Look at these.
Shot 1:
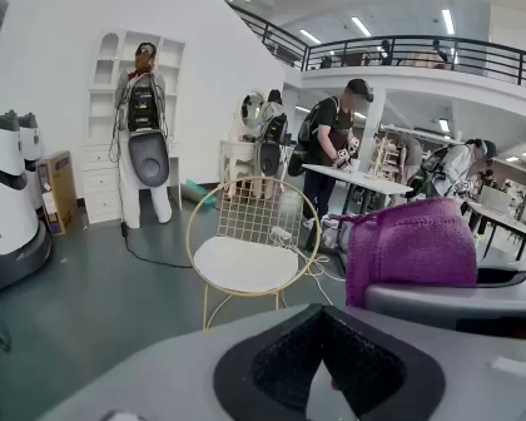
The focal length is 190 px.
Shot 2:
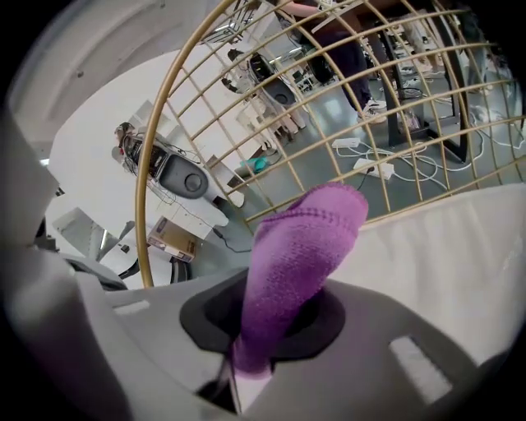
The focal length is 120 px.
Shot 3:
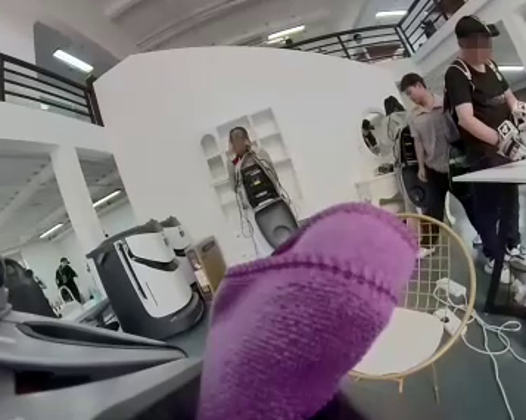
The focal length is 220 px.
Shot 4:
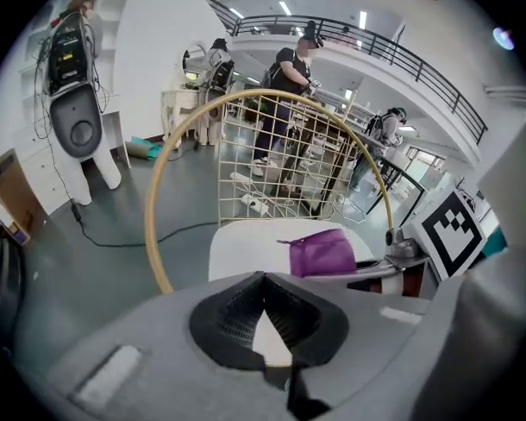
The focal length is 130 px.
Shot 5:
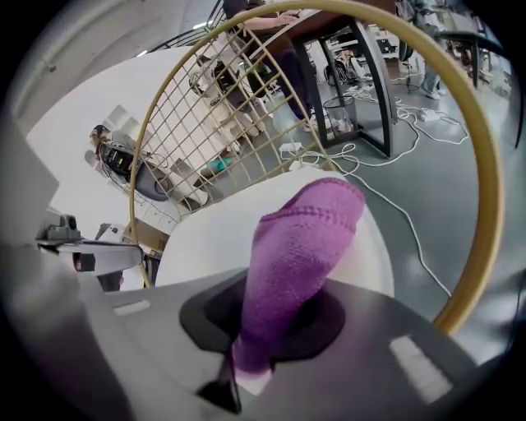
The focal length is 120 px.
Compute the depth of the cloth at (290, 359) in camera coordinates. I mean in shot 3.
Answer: about 0.05 meters
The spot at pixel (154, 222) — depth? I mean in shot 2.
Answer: about 1.58 meters
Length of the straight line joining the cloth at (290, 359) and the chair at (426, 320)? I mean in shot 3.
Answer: about 0.71 meters
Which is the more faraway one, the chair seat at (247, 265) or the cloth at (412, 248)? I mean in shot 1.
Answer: the chair seat
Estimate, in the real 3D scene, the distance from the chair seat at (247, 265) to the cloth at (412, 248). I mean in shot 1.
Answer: about 0.70 meters
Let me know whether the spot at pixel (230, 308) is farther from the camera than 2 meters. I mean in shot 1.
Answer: no
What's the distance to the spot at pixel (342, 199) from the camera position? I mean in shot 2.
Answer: about 0.07 meters
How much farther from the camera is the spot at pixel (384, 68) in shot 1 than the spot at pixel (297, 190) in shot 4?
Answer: 1.53 meters
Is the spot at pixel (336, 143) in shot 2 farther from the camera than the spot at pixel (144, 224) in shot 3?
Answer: no
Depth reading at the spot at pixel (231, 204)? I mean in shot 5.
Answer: about 0.25 meters
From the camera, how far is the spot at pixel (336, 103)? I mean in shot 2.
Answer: about 1.37 meters
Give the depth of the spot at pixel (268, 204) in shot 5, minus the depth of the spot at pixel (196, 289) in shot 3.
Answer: -2.06 meters
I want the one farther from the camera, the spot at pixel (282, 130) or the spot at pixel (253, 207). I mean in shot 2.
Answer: the spot at pixel (282, 130)
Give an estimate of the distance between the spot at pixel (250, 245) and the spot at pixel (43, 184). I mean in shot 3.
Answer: about 3.49 meters
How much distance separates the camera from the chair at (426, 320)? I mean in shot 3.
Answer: about 0.52 meters
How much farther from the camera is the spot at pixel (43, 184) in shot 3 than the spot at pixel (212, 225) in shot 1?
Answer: 0.74 meters
